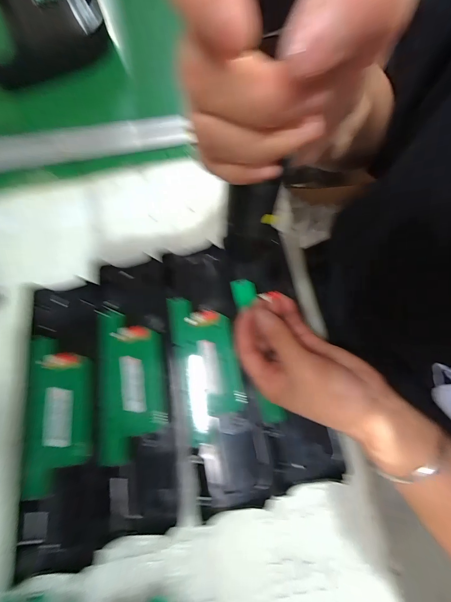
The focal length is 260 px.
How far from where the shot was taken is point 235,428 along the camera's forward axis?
0.774ft

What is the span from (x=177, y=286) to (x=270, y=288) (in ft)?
0.341

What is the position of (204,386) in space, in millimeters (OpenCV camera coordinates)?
(-20, 81, 245)

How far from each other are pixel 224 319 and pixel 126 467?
6.27 inches

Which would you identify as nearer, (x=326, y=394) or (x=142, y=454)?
(x=326, y=394)

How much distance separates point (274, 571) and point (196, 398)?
0.500ft

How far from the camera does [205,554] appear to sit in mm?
218

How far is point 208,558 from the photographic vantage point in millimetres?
217

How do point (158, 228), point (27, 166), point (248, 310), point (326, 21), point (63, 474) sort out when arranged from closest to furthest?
point (326, 21) < point (248, 310) < point (63, 474) < point (158, 228) < point (27, 166)

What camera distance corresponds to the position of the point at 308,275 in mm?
286

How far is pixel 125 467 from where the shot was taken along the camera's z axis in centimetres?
23.2

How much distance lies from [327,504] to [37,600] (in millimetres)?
251

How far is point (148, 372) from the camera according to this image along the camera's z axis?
254 millimetres

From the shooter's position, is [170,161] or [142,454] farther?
[170,161]

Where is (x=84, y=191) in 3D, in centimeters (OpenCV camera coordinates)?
(-17.1, -13.3, 31.7)

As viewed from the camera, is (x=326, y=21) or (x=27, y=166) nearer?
(x=326, y=21)

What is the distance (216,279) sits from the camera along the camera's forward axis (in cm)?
29.0

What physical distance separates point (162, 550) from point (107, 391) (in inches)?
5.61

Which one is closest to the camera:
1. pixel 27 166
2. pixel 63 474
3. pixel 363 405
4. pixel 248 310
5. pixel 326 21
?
pixel 326 21

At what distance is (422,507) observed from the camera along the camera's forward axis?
17.7 cm

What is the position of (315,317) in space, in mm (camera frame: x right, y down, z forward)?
(97, 18, 270)

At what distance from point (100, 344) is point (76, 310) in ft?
0.157

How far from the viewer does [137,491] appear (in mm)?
226
